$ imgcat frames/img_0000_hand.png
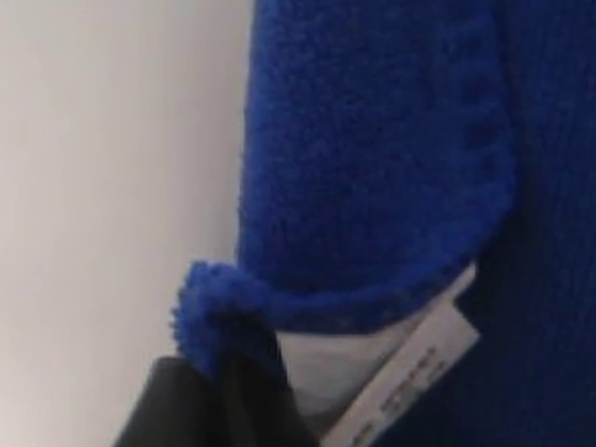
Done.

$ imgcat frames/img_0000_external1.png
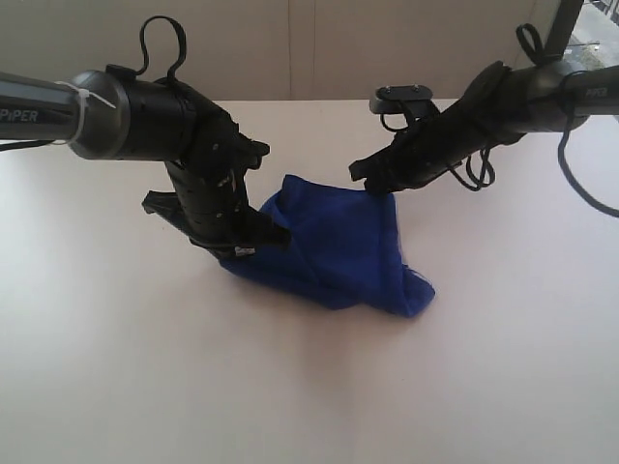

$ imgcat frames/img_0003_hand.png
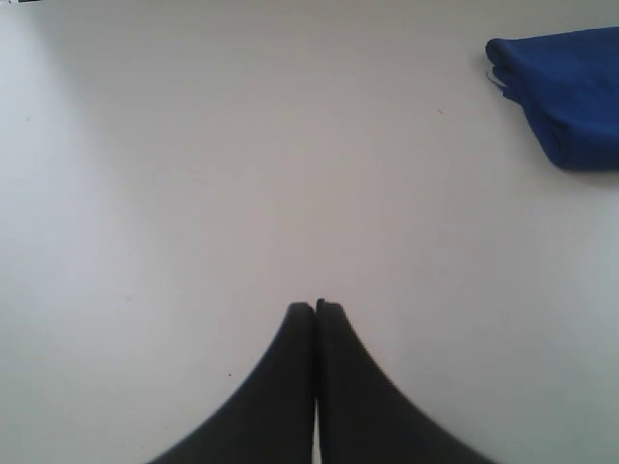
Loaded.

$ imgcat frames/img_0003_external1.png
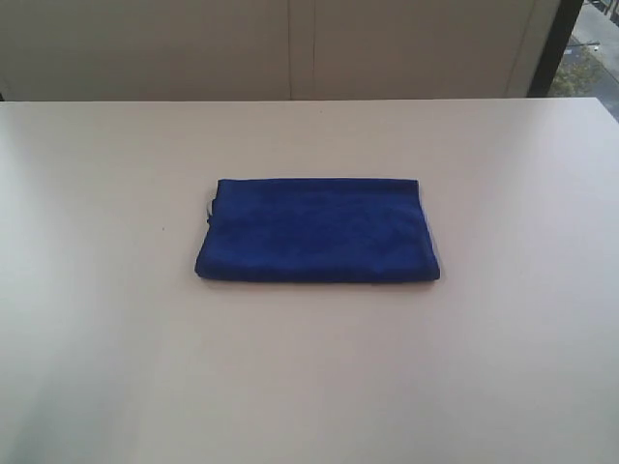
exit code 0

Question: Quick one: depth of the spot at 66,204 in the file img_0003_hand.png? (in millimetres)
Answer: Approx. 336 mm.

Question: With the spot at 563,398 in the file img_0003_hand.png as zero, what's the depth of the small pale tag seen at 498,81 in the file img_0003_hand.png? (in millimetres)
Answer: Approx. 207 mm.

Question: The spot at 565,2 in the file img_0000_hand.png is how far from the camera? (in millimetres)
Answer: Approx. 130 mm.

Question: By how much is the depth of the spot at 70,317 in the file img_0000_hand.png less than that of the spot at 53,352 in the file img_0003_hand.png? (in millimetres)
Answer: 96 mm.

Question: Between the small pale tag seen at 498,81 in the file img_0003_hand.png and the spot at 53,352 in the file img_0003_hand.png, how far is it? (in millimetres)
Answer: Approx. 396 mm.

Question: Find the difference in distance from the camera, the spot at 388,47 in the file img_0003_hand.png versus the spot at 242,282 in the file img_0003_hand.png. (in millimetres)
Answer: Approx. 210 mm.

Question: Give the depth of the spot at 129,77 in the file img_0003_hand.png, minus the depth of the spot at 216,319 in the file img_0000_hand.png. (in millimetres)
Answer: 350 mm.

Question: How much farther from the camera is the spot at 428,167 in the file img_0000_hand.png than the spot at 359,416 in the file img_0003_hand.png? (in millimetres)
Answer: 58 mm.

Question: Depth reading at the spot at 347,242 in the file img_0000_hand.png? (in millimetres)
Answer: Approx. 124 mm.

